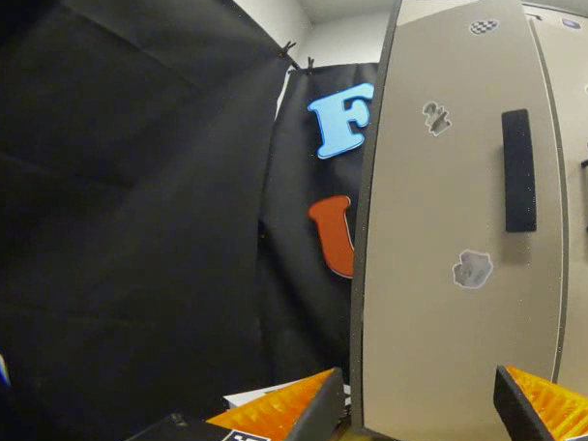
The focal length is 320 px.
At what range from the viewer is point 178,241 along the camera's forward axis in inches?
34.16

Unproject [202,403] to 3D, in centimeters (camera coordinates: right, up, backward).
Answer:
(-36.0, -61.0, -79.5)

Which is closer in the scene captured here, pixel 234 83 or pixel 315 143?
pixel 234 83

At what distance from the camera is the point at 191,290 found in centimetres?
88.1

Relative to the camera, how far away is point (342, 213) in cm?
110.5

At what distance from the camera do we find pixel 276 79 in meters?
1.249

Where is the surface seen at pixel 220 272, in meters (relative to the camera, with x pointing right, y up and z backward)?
(-0.246, -0.179, -0.980)

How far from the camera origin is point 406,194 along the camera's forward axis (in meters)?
0.425

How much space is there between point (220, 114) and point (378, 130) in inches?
27.39

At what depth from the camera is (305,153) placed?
1.221 m

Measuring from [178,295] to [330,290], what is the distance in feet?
1.799

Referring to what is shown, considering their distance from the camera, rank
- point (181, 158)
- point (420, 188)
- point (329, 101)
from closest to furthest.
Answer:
1. point (420, 188)
2. point (181, 158)
3. point (329, 101)

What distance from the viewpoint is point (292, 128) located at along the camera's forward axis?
1.255 m

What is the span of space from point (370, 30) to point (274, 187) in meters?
1.539

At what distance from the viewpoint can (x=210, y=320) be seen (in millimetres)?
912

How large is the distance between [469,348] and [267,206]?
96.7 cm

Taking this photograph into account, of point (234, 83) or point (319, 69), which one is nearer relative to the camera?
point (234, 83)

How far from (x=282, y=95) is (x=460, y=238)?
121.8cm

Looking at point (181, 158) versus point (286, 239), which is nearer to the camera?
point (181, 158)

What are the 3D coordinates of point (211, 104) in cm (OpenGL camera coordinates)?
(-31.5, 42.5, -96.7)

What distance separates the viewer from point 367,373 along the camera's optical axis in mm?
417

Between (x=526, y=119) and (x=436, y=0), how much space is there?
0.521 m

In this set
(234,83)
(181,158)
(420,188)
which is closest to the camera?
(420,188)
